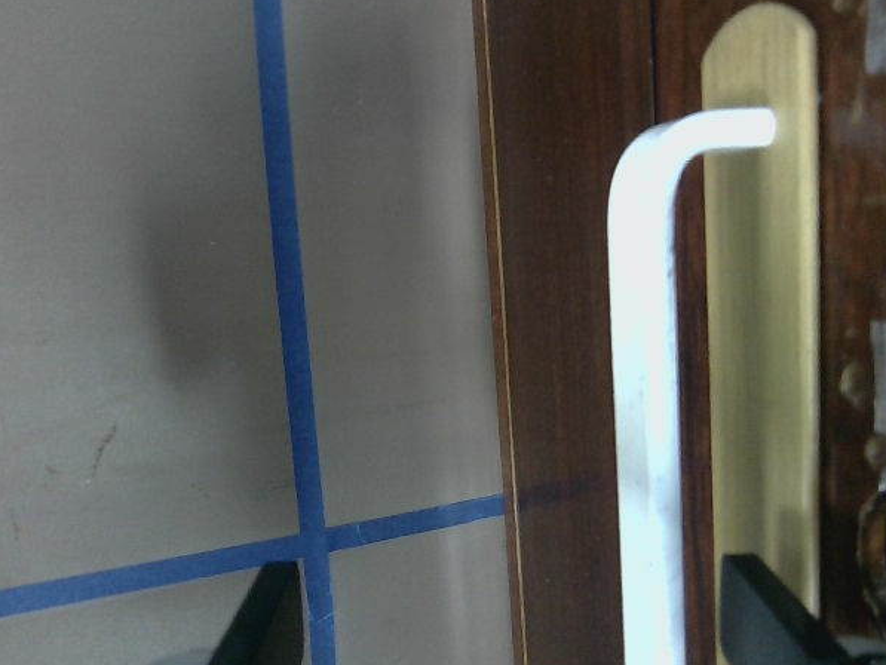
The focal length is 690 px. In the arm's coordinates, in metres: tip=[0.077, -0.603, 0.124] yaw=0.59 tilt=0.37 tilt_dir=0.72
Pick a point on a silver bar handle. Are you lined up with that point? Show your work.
Silver bar handle: pixel (647, 413)
Where the gripper would land: (374, 451)
Gap right in the picture ≈ 0.018 m
Gap up in the picture ≈ 0.041 m
Picture right, in the arm's axes = (cos(yaw), sin(yaw)) = (cos(0.59), sin(0.59)) = (0.831, 0.556)
Picture up, in the arm's axes = (-sin(yaw), cos(yaw)) = (-0.556, 0.831)
Move = gap right × picture right + gap up × picture up = 0.018 × (0.831, 0.556) + 0.041 × (-0.556, 0.831) = (-0.008, 0.044) m
Target = tip + move = (0.077, -0.603) + (-0.008, 0.044) = (0.069, -0.559) m
Length of the move = √((-0.008)² + 0.044²) = 0.045 m
Lined up (within 0.02 m)? 0.045 ≥ 0.02, so no
